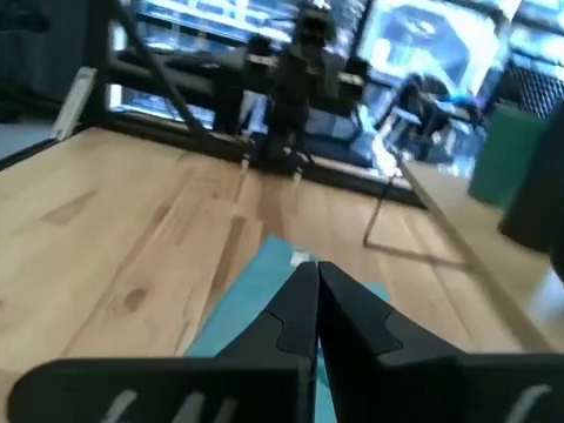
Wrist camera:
the surface at <400, 60> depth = 355.3 cm
the surface at <71, 335> depth (from camera) = 30.9 cm
more distant: the surface at <327, 391> or the surface at <320, 297> = the surface at <327, 391>
the surface at <421, 207> z distance from camera = 82.9 cm
